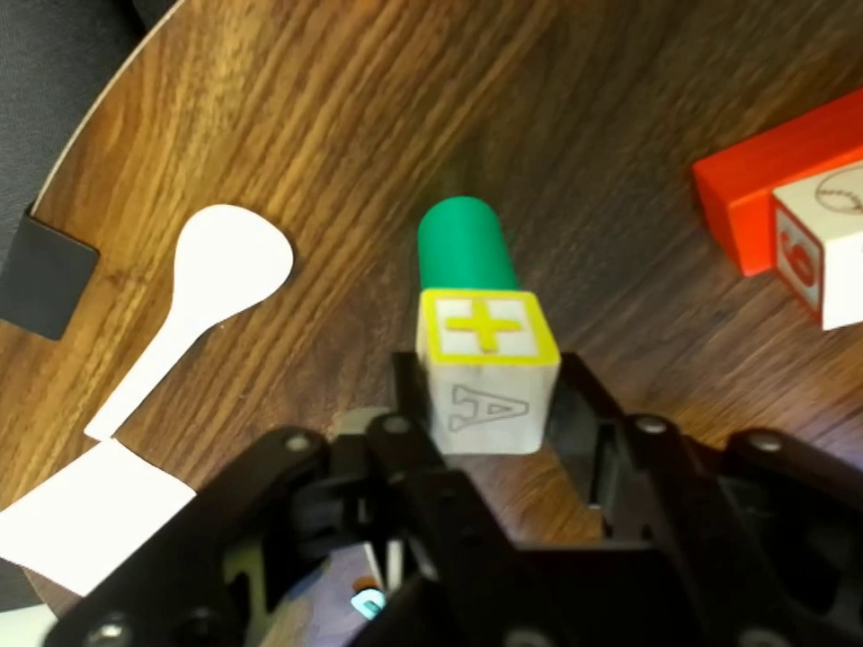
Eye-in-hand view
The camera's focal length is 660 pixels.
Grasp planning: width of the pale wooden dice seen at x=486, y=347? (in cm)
My estimate is 3.0 centimetres.
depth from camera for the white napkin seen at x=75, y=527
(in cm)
Looks like 33.8 centimetres.
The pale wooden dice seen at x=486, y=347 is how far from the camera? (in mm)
I'd estimate 152 millimetres.
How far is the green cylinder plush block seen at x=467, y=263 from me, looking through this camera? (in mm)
The camera is 189 millimetres from the green cylinder plush block seen at x=467, y=263.
